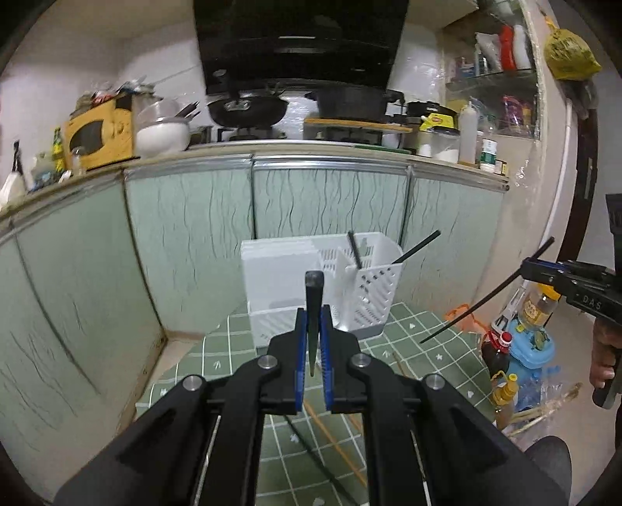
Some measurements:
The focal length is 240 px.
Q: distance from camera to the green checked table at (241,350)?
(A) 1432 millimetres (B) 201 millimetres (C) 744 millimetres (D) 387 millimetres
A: (D) 387 millimetres
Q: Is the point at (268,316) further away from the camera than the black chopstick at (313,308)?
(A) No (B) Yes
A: (B) Yes
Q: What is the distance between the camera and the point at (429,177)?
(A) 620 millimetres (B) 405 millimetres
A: (A) 620 millimetres
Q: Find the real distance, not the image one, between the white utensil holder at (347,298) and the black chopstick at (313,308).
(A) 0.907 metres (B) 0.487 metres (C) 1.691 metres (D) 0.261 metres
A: (D) 0.261 metres
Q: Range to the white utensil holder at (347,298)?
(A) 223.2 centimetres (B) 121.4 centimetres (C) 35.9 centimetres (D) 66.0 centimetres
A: (C) 35.9 centimetres
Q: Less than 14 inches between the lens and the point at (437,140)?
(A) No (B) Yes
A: (A) No
